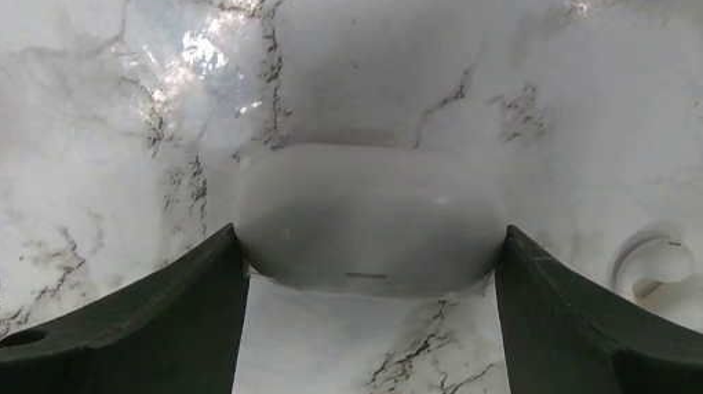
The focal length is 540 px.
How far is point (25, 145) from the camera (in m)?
0.143
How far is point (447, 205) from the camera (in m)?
0.123
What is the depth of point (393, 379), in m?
0.175
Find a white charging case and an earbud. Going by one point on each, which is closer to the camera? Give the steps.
White charging case: pixel (368, 221), depth ≈ 12.3 cm
Earbud: pixel (656, 262), depth ≈ 14.9 cm
Depths: 12.3 < 14.9
Closer to the camera: white charging case
